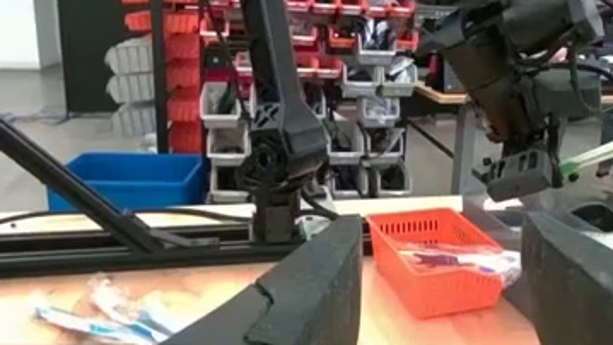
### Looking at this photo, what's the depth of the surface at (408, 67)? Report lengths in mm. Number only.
2249

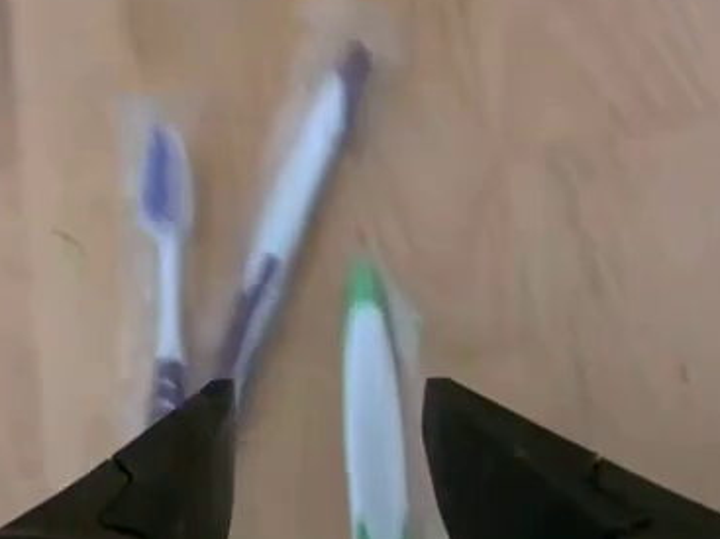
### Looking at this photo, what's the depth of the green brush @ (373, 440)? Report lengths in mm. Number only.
151

